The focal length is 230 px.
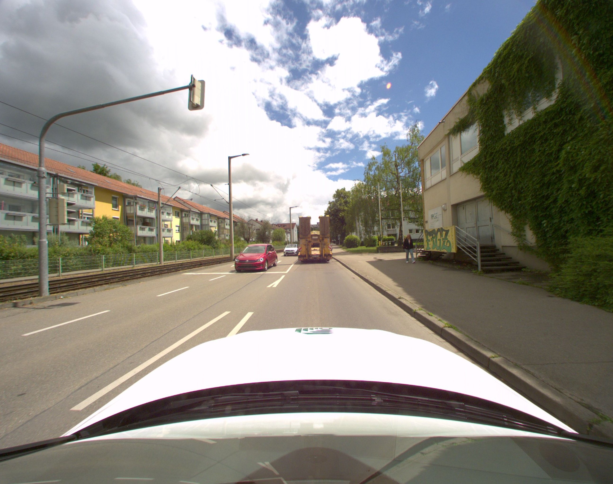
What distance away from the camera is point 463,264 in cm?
1102

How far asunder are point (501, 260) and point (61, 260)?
2258 cm

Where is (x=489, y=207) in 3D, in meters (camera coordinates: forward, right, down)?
(10.44, 8.12, -1.50)

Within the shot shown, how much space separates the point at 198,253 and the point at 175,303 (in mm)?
27281

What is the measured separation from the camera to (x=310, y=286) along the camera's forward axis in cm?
831

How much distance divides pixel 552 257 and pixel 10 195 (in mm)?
32567

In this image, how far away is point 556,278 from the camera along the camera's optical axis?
16.4 feet

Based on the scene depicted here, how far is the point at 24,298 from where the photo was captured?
24.2ft

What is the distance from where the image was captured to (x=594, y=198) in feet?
17.8

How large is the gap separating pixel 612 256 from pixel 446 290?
293cm

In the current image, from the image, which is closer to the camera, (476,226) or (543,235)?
(543,235)

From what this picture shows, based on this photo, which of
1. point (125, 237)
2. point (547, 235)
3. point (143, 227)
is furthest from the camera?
point (143, 227)

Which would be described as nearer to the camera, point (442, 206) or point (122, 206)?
point (442, 206)

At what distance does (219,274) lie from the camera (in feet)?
40.7

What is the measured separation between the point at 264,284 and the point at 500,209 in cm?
976

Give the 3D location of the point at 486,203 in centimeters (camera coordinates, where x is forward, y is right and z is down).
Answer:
(1065, 816, -169)

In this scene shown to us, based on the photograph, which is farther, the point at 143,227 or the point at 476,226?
the point at 143,227

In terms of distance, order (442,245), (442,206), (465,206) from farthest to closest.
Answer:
1. (442,206)
2. (465,206)
3. (442,245)

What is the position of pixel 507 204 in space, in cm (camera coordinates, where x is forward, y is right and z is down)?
(858, 734, -133)

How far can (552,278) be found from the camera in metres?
5.10

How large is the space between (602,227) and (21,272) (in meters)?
25.0

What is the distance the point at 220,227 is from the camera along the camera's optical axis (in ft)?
179

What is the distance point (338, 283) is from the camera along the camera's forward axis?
8.83 meters
